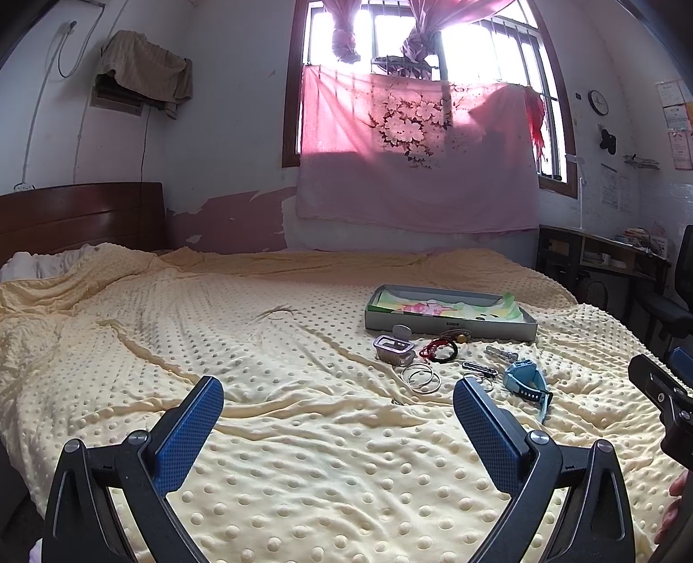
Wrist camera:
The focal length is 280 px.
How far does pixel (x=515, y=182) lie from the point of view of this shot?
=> Around 1222 mm.
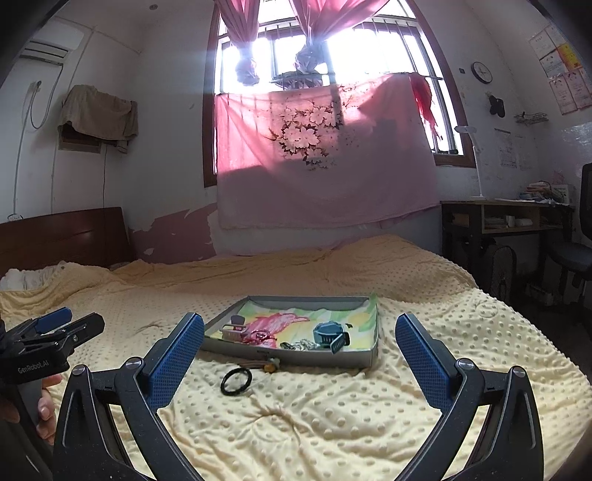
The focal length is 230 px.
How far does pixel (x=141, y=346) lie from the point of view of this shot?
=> Around 391 mm.
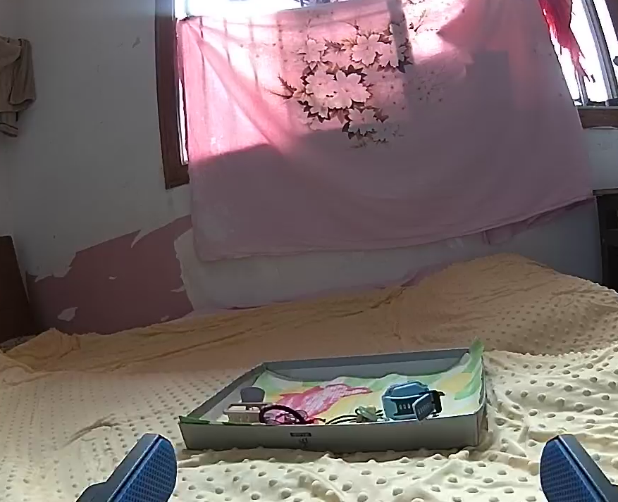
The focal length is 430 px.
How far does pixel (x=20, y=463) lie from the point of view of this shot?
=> Around 446 mm.
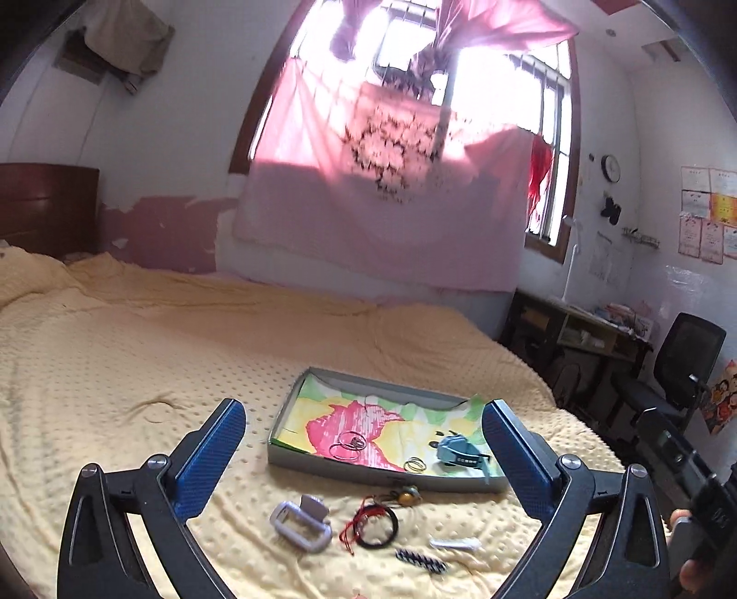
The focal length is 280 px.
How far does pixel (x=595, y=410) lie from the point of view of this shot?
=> Around 1466 mm.
